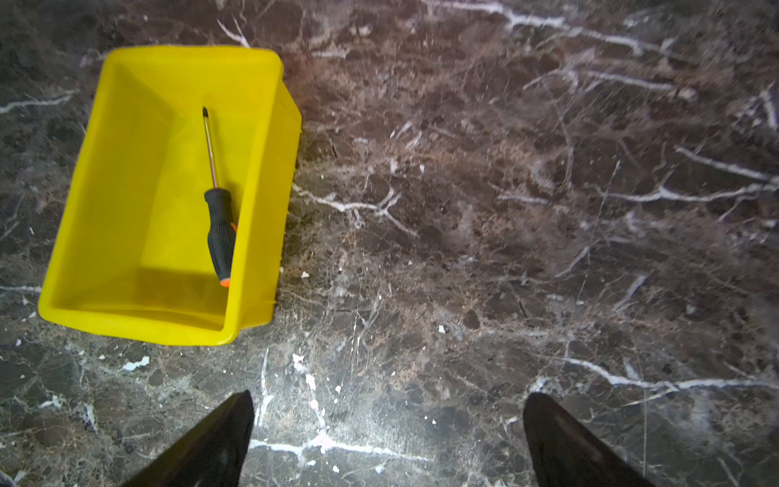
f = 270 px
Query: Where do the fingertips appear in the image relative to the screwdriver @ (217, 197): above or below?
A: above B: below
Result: B
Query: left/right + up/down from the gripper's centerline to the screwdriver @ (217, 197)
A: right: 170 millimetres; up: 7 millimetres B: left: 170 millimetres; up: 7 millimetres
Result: B
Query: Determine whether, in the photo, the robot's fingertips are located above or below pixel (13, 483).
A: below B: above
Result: B
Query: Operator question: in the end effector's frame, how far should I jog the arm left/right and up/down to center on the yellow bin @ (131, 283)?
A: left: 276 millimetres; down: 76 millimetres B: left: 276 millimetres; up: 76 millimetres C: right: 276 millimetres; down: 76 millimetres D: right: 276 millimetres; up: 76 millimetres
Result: A
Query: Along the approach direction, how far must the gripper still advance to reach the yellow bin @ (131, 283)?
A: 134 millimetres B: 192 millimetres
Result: B
